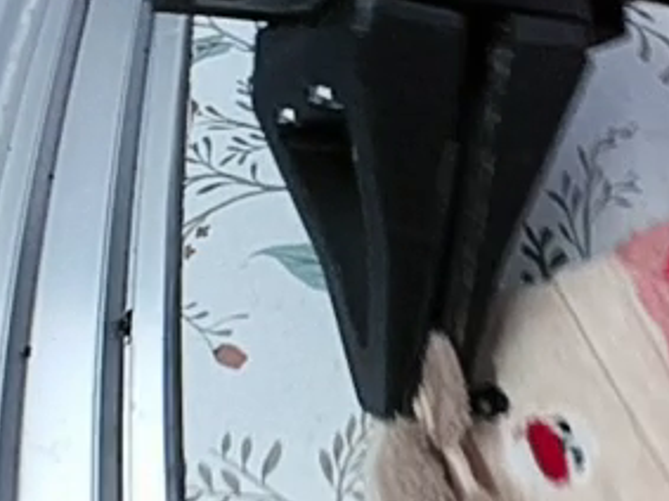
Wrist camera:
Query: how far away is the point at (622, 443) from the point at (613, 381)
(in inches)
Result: 0.5 inches
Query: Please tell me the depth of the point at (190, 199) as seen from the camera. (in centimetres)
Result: 21.7 centimetres
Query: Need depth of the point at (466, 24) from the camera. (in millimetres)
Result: 130 millimetres
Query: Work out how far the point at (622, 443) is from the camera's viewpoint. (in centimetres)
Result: 13.9 centimetres
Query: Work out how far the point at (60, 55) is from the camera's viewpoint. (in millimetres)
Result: 270 millimetres
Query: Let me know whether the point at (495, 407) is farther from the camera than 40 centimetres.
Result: No
